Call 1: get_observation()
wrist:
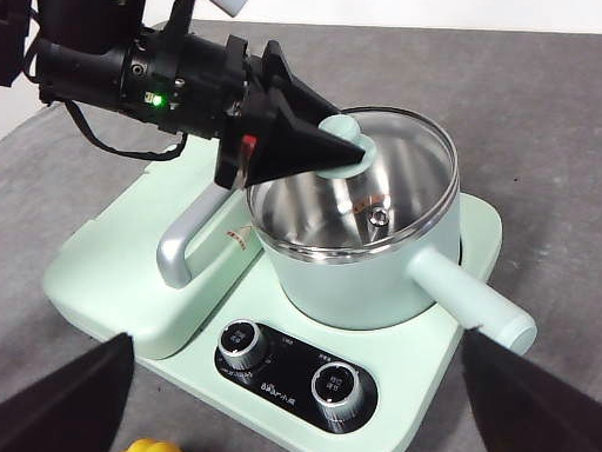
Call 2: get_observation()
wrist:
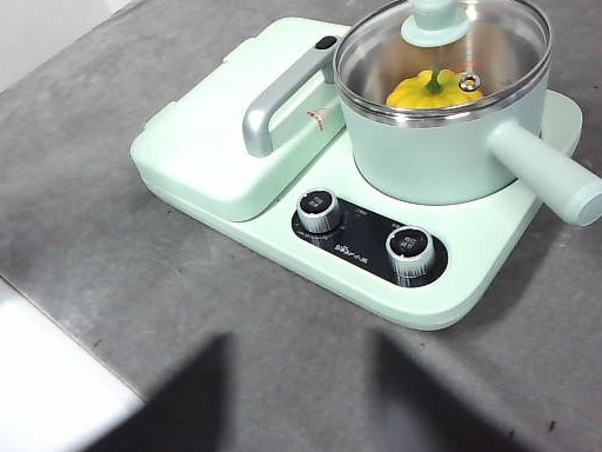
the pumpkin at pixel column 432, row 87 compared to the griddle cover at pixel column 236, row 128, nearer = pumpkin
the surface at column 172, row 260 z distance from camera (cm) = 52.0
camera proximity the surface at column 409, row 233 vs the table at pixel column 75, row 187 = surface at column 409, row 233
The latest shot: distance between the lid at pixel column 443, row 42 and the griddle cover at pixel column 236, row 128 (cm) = 19.9
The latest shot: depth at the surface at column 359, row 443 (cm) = 36.8
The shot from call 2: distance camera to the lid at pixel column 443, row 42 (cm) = 36.6
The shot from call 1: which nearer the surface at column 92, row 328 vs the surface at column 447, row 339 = surface at column 447, row 339
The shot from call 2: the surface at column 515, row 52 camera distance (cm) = 39.1
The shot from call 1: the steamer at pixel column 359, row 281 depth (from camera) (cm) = 35.5
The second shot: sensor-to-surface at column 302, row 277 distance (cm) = 46.9
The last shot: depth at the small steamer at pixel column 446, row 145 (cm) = 36.7
